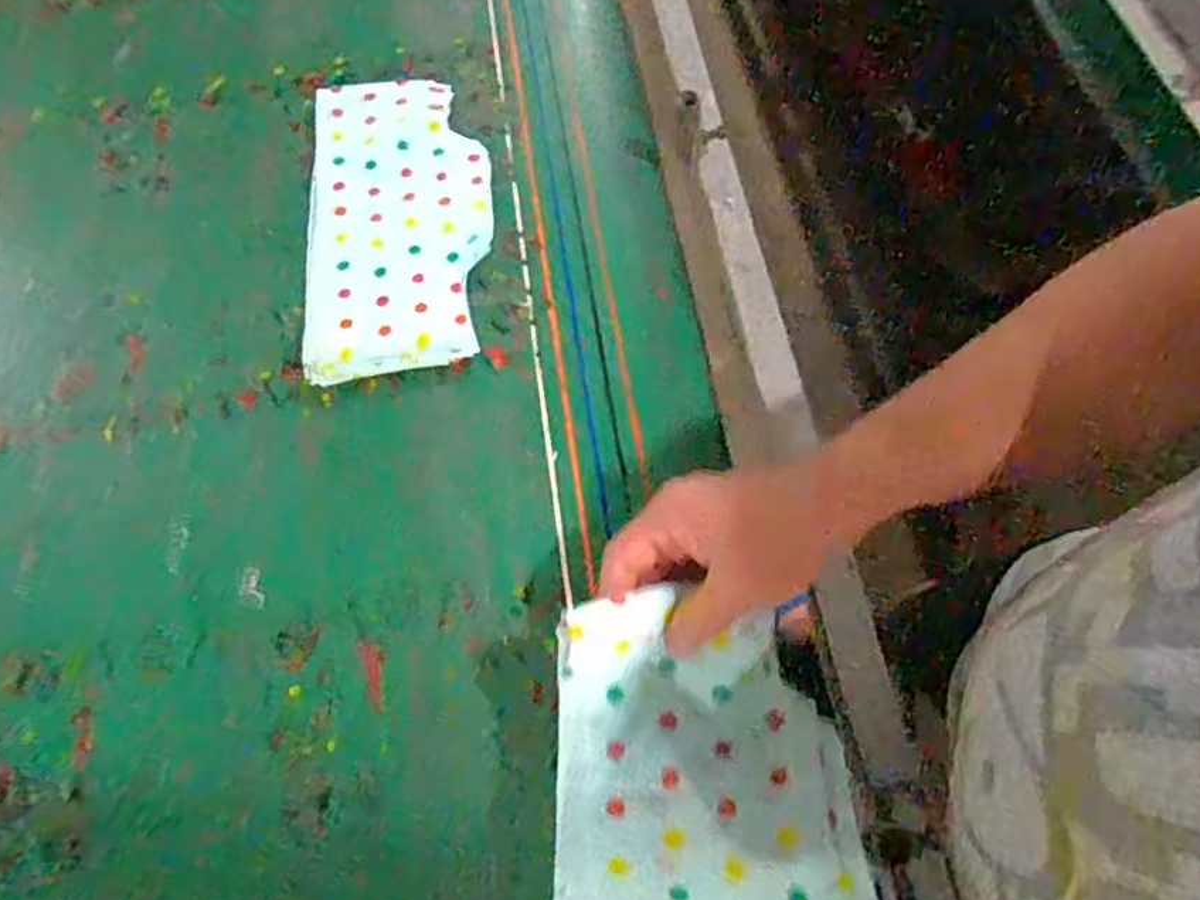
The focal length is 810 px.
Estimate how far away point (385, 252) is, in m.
0.647
